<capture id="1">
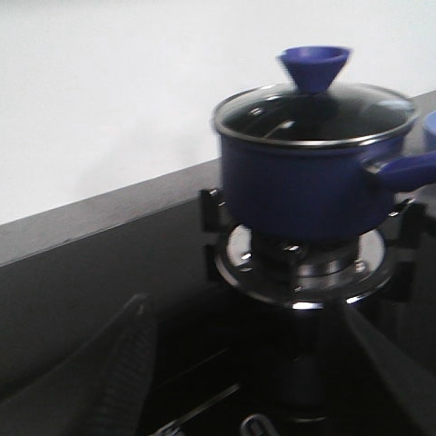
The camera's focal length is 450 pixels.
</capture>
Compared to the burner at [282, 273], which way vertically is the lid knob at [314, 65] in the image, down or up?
up

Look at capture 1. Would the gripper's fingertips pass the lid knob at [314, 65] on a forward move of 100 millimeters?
no

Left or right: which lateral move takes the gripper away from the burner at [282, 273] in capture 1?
left

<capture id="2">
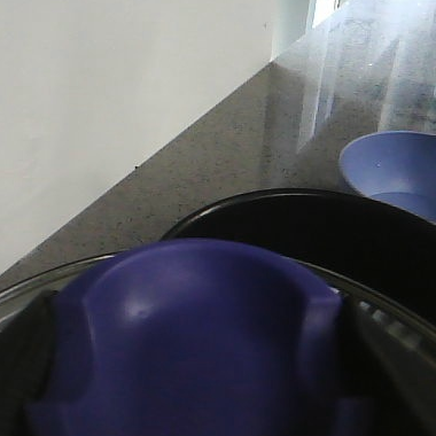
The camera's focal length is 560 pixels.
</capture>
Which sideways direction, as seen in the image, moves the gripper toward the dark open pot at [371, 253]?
right

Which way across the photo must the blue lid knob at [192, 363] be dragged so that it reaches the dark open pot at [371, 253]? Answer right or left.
right

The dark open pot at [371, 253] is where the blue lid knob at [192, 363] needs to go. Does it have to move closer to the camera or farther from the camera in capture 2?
farther

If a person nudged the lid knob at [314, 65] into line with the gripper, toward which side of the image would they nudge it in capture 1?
left

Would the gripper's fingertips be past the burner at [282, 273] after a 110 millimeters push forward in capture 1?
no

